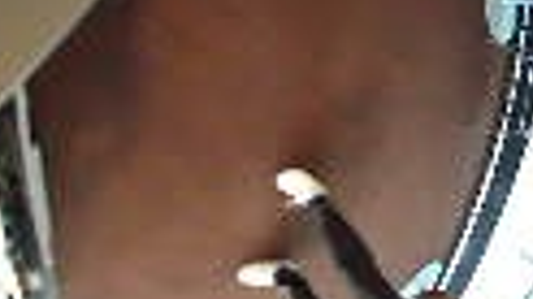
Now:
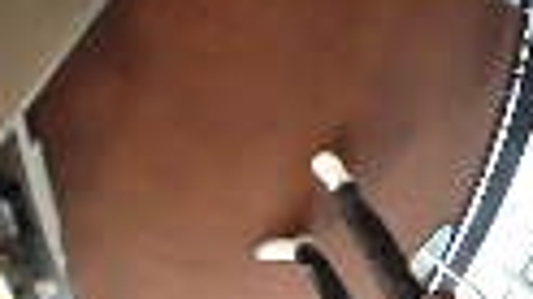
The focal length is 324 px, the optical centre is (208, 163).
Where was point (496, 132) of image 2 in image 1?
[483, 171]
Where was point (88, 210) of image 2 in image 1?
[77, 221]
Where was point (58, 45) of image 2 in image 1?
[54, 34]
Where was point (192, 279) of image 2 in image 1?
[175, 298]
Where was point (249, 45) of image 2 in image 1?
[237, 77]
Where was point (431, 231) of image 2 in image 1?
[417, 268]
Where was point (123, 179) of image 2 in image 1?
[114, 193]
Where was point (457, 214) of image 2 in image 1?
[444, 252]
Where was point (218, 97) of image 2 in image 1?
[207, 122]
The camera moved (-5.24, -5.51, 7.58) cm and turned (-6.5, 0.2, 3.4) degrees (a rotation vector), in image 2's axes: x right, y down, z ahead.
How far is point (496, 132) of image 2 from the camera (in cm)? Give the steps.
Match in image 1: (483, 171)
Lens distortion: too large to triangulate
Depth ≈ 196.4 cm
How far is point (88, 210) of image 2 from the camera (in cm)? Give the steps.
Match in image 1: (77, 221)
Lens distortion: too large to triangulate
Depth ≈ 101.5 cm
